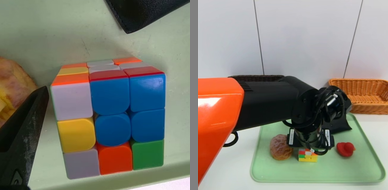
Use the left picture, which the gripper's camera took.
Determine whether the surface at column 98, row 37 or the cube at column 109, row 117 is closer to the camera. the cube at column 109, row 117
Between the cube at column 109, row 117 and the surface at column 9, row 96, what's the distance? approx. 58 millimeters
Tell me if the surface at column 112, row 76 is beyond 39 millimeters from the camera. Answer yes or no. yes
